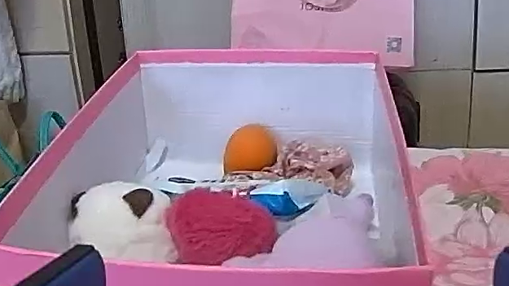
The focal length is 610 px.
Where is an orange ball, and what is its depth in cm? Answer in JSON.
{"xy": [250, 147], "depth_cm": 48.8}
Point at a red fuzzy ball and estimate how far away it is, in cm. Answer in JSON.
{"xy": [217, 226], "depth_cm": 33.7}
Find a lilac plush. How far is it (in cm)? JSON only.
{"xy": [327, 239], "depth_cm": 31.3}
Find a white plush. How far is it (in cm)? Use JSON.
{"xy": [116, 214], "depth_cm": 34.4}
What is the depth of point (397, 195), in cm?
33.3
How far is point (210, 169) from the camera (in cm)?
52.1
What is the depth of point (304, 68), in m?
0.49
